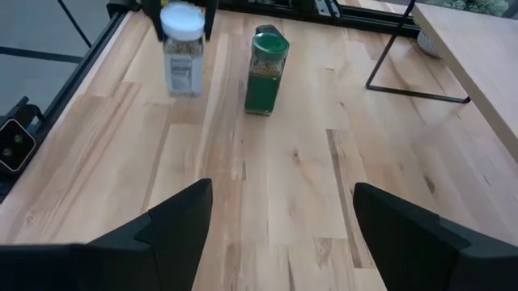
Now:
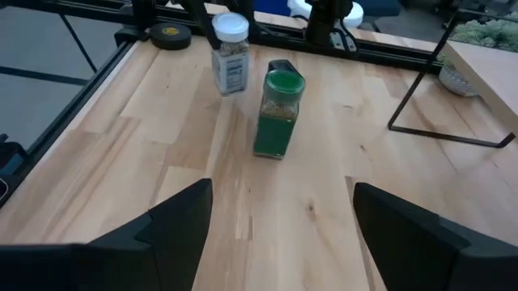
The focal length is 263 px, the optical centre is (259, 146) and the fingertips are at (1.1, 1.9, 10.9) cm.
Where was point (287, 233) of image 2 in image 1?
[275, 175]
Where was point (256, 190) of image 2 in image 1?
[248, 142]
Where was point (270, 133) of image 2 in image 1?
[259, 92]
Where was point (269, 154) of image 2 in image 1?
[258, 111]
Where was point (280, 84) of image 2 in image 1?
[266, 45]
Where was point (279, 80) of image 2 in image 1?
[265, 41]
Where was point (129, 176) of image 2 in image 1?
[137, 133]
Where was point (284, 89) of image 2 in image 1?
[270, 49]
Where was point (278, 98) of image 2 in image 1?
[264, 57]
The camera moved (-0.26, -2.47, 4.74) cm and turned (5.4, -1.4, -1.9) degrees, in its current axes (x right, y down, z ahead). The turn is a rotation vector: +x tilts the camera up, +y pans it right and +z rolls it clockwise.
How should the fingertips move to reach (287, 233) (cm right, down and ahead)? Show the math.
In image 1: (275, 175)
Lens distortion: small
Without the rotation = (275, 175) rotated by (-5.4, 1.4, 1.9) degrees = (280, 201)
Shift in y = 201 - 233 = -32 px
Pixels from centre = 201 - 146 = 55 px
Depth = (focal length · move down - pixels from centre · move ahead) / shift = (263 · (-2.47) - 55 · 4.74) / (-32) = (-649.61 - 260.7) / (-32) = -910.31 / (-32) = 28.4 cm
Right of the camera = (x - centre x) · depth / focal length = (287 - 259) · 28.4 / 263 = 3.0 cm
Down from the camera = (y - centre y) · depth / focal length = (233 - 146) · 28.4 / 263 = 9.4 cm
Offset = (right, down, depth) - fingertips = (3.0, 9.4, 28.4) - (1.1, 1.9, 10.9) = (1.9, 7.5, 17.5) cm
If I closed now, would that point be between the fingertips? no
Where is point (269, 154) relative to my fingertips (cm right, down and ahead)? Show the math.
In image 1: (258, 111)
Lens distortion: small
Without the rotation = (258, 111) rotated by (-5.4, 1.4, 1.9) degrees = (265, 136)
Shift in y = 136 - 154 = -18 px
Pixels from centre = 136 - 146 = -10 px
Depth = (focal length · move down - pixels from centre · move ahead) / shift = (263 · (-2.47) - (-10) · 4.74) / (-18) = (-649.61 - (-47.4)) / (-18) = -602.21 / (-18) = 33.5 cm
Right of the camera = (x - centre x) · depth / focal length = (269 - 259) · 33.5 / 263 = 1.3 cm
Down from the camera = (y - centre y) · depth / focal length = (154 - 146) · 33.5 / 263 = 1.0 cm
Offset = (right, down, depth) - fingertips = (1.3, 1.0, 33.5) - (1.1, 1.9, 10.9) = (0.2, -0.9, 22.6) cm
If I closed now, would that point be between the fingertips? no
